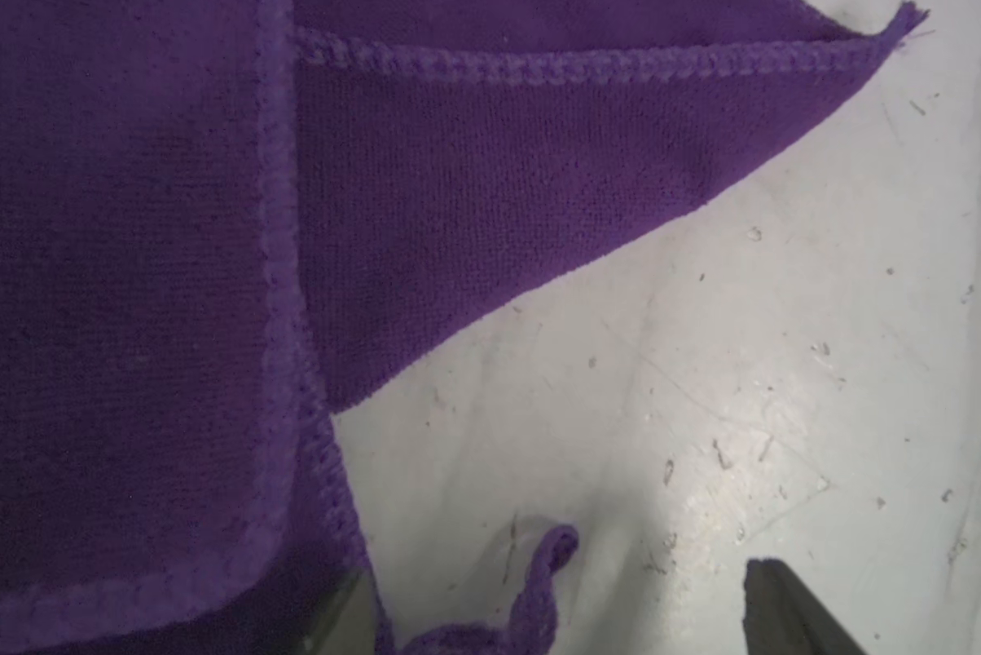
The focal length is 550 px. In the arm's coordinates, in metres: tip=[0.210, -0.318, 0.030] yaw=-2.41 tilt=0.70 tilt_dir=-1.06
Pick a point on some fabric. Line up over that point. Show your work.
Fabric: pixel (10, 240)
Spot straight below the gripper: (522, 564)
Gap right in the image ≈ -0.085 m
Gap up in the image ≈ 0.052 m
Image right, in the arm's axes = (cos(yaw), sin(yaw)) = (cos(-2.41), sin(-2.41)) = (-0.744, -0.668)
Image up, in the arm's axes = (-sin(yaw), cos(yaw)) = (0.668, -0.744)
Move = gap right × image right + gap up × image up = -0.085 × (-0.744, -0.668) + 0.052 × (0.668, -0.744) = (0.098, 0.018) m
Goal = tip + move = (0.210, -0.318) + (0.098, 0.018) = (0.308, -0.300) m
Length of the move = √(0.098² + 0.018²) = 0.100 m
Lined up to begin with (within 0.02 m)? 0.100 ≥ 0.02, so no
